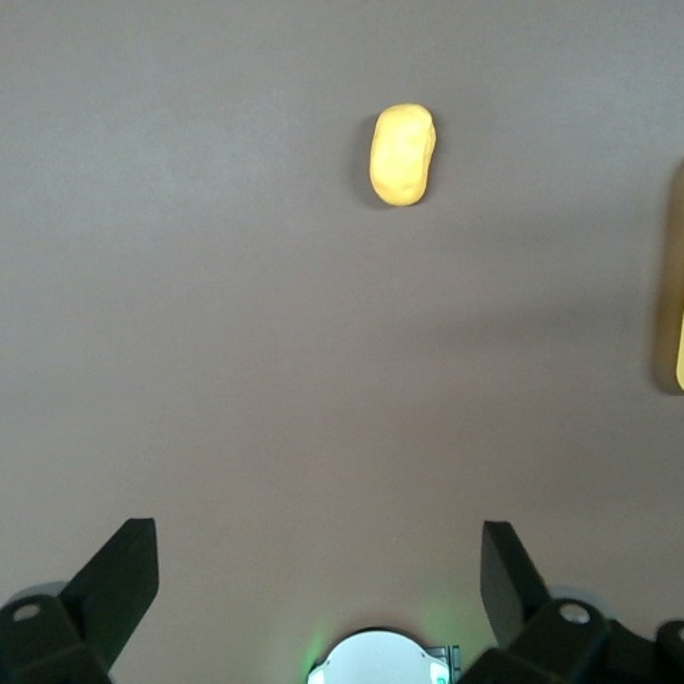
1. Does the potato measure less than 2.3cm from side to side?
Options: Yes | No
No
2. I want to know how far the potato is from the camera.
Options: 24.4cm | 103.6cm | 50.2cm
50.2cm
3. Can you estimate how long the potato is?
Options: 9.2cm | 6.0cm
9.2cm
